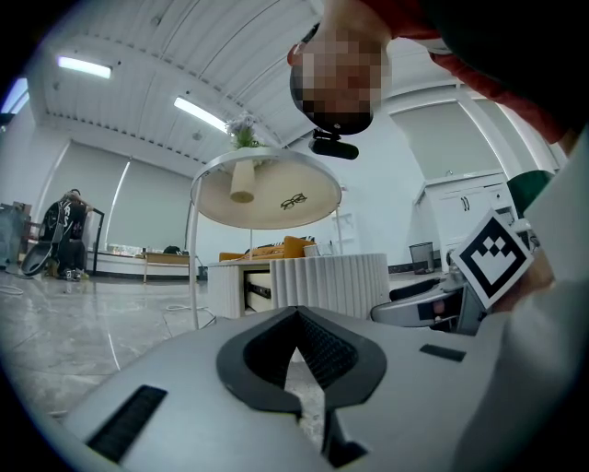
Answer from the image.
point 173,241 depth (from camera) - 262.3 cm.
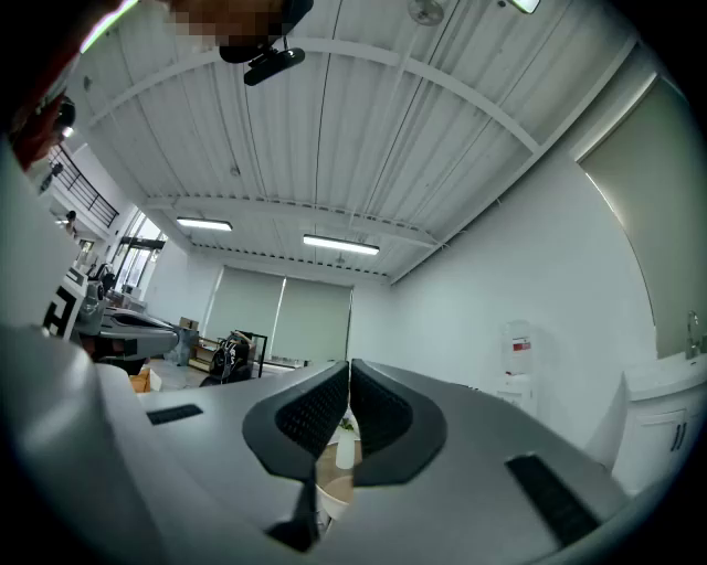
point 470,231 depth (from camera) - 205.7 cm.
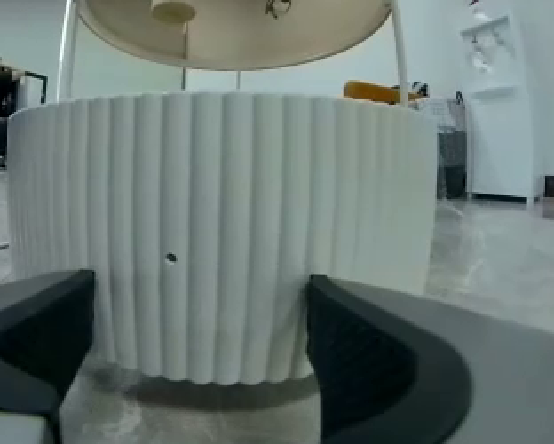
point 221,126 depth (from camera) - 8.9 cm.
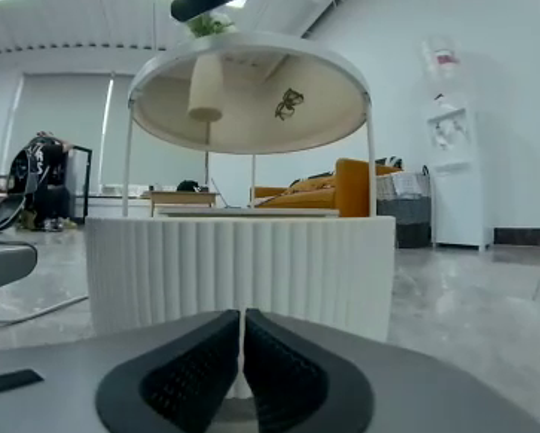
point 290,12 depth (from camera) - 244.3 cm.
